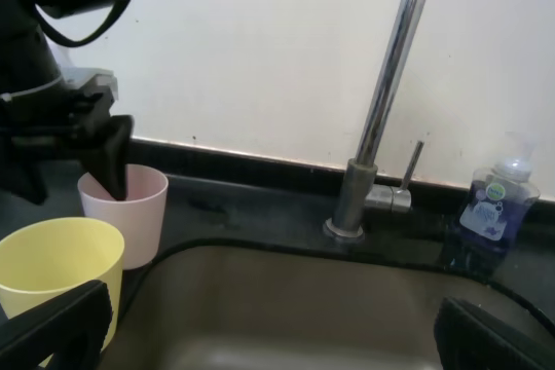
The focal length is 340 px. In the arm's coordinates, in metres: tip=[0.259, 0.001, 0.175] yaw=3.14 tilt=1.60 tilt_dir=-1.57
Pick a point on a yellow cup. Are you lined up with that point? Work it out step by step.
Yellow cup: pixel (63, 252)
Going straight down, the gripper lands: below the picture
Error right in the picture ≈ -0.147 m
Error up in the picture ≈ 0.125 m
Picture right, in the arm's axes = (cos(yaw), sin(yaw)) = (cos(3.14), sin(3.14)) = (-1.000, 0.002)
Picture up, in the arm's axes = (-sin(yaw), cos(yaw)) = (-0.002, -1.000)
Move = error right · picture right + error up · picture up = -0.147 · (-1.000, 0.002) + 0.125 · (-0.002, -1.000) = (0.147, -0.125) m
New position = tip + move = (0.259, 0.001) + (0.147, -0.125) = (0.406, -0.124) m
Length of the move = √(0.147² + (-0.125)²) = 0.193 m
Lined up (within 0.02 m)? 0.193 ≥ 0.02, so no
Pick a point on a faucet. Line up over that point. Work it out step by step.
Faucet: pixel (364, 194)
Going straight down, the gripper lands: below the picture
Error right in the picture ≈ 0.117 m
Error up in the picture ≈ 0.289 m
Picture right, in the arm's axes = (cos(yaw), sin(yaw)) = (cos(3.14), sin(3.14)) = (-1.000, 0.002)
Picture up, in the arm's axes = (-sin(yaw), cos(yaw)) = (-0.002, -1.000)
Move = error right · picture right + error up · picture up = 0.117 · (-1.000, 0.002) + 0.289 · (-0.002, -1.000) = (-0.118, -0.289) m
New position = tip + move = (0.259, 0.001) + (-0.118, -0.289) = (0.141, -0.288) m
Length of the move = √((-0.118)² + (-0.289)²) = 0.312 m
Lined up before the move (within 0.02 m)? 0.312 ≥ 0.02, so no
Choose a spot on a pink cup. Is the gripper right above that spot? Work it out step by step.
Pink cup: pixel (134, 215)
Going straight down, the gripper lands: below the picture
Error right in the picture ≈ -0.113 m
Error up in the picture ≈ 0.173 m
Picture right, in the arm's axes = (cos(yaw), sin(yaw)) = (cos(3.14), sin(3.14)) = (-1.000, 0.002)
Picture up, in the arm's axes = (-sin(yaw), cos(yaw)) = (-0.002, -1.000)
Move = error right · picture right + error up · picture up = -0.113 · (-1.000, 0.002) + 0.173 · (-0.002, -1.000) = (0.113, -0.173) m
New position = tip + move = (0.259, 0.001) + (0.113, -0.173) = (0.372, -0.172) m
Length of the move = √(0.113² + (-0.173)²) = 0.207 m
Lined up (within 0.02 m)? 0.207 ≥ 0.02, so no
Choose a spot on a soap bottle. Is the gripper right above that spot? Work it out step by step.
Soap bottle: pixel (502, 198)
Going straight down, the gripper lands: below the picture
Error right in the picture ≈ 0.301 m
Error up in the picture ≈ 0.311 m
Picture right, in the arm's axes = (cos(yaw), sin(yaw)) = (cos(3.14), sin(3.14)) = (-1.000, 0.002)
Picture up, in the arm's axes = (-sin(yaw), cos(yaw)) = (-0.002, -1.000)
Move = error right · picture right + error up · picture up = 0.301 · (-1.000, 0.002) + 0.311 · (-0.002, -1.000) = (-0.302, -0.310) m
New position = tip + move = (0.259, 0.001) + (-0.302, -0.310) = (-0.043, -0.309) m
Length of the move = √((-0.302)² + (-0.310)²) = 0.433 m
Lined up (within 0.02 m)? 0.433 ≥ 0.02, so no
